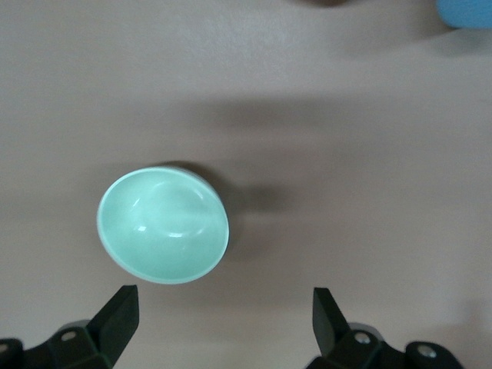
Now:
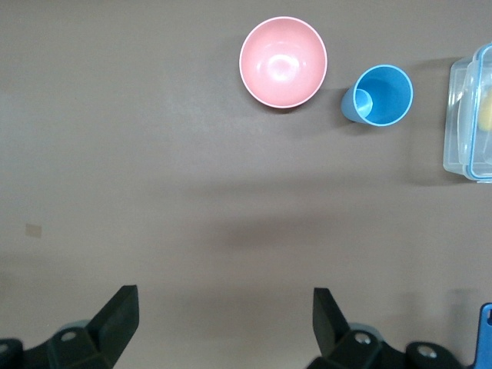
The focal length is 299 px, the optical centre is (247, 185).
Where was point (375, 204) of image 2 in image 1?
[457, 175]
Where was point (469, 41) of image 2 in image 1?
out of view
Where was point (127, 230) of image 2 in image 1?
[64, 198]
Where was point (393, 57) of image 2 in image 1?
out of view
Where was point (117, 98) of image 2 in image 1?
out of view
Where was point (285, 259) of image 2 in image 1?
[305, 249]
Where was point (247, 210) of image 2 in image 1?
[252, 176]
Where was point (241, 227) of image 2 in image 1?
[241, 202]
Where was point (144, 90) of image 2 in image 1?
out of view
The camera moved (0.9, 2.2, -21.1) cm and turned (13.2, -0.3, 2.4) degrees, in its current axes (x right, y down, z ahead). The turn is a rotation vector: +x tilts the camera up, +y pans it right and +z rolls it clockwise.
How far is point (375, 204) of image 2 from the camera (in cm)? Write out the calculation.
In image 1: (457, 175)
Lens distortion: small
Corrected for the turn = (457, 175) rotated by (-13.2, 0.3, -2.4) degrees = (464, 236)
Disparity in x = 464 − 375 = 89 px
Pixels from centre = 464 − 247 = 217 px
Depth = (focal length × move right − pixels from centre × move ahead) ÷ disparity = (299 × 0.9 − 217 × (-21.1)) ÷ 89 = (269.1 − (-4578.7)) ÷ 89 = 4847.8 ÷ 89 = 54.5 cm
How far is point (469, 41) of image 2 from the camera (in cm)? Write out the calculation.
In image 1: out of view, so can't triangulate
Depth by eye ≈ 49.9 cm
